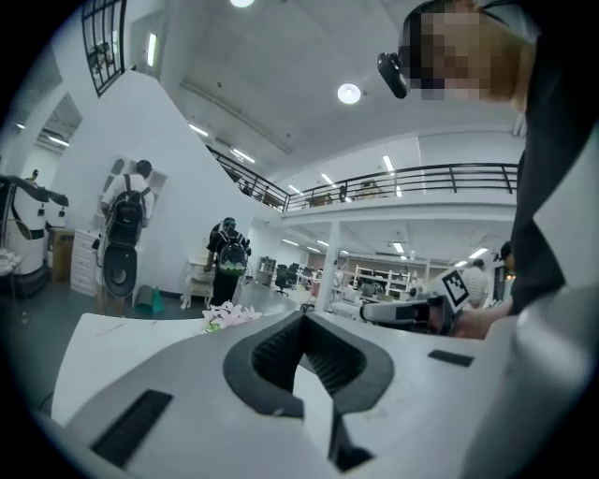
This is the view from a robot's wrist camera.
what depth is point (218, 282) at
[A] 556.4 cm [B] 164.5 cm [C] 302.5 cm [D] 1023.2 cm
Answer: [B]
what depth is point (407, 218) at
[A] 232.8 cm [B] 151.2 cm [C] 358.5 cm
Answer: [A]
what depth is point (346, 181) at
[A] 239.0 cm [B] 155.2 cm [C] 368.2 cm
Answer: [C]
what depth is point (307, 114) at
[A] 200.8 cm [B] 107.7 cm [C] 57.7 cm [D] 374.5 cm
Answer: [D]
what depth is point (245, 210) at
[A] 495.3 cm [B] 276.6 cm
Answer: [B]
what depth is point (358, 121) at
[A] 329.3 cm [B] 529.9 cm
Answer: [A]
